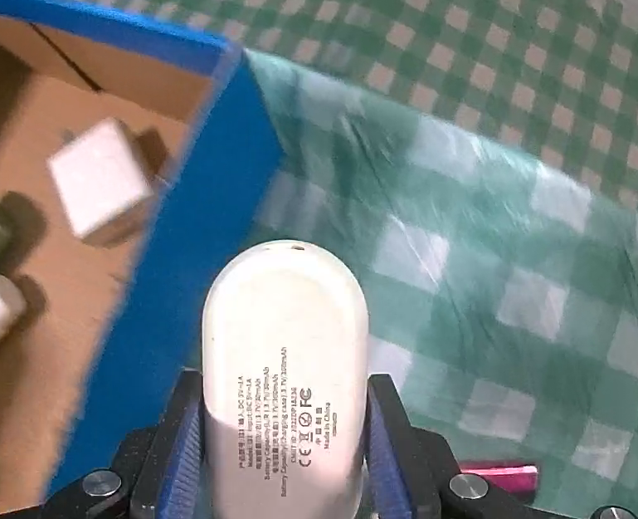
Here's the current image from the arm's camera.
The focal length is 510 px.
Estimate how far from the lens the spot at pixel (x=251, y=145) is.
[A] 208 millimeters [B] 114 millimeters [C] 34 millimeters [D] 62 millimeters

[A] 208 millimeters

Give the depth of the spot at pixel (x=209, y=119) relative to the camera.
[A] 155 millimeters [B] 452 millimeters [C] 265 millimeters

[A] 155 millimeters

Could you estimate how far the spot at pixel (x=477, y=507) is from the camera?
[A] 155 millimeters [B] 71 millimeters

[B] 71 millimeters

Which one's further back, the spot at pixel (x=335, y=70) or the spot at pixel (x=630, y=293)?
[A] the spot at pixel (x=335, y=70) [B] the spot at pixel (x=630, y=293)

[A] the spot at pixel (x=335, y=70)

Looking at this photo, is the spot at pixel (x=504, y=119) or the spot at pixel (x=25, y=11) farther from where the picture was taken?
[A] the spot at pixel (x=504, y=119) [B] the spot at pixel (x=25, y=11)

[A] the spot at pixel (x=504, y=119)

